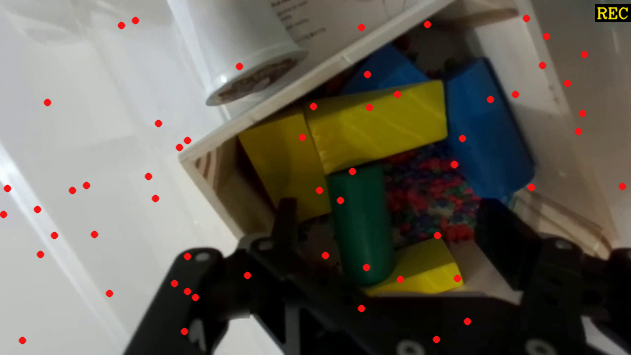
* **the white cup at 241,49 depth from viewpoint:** 14cm
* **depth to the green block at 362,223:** 18cm
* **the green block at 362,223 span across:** 3cm
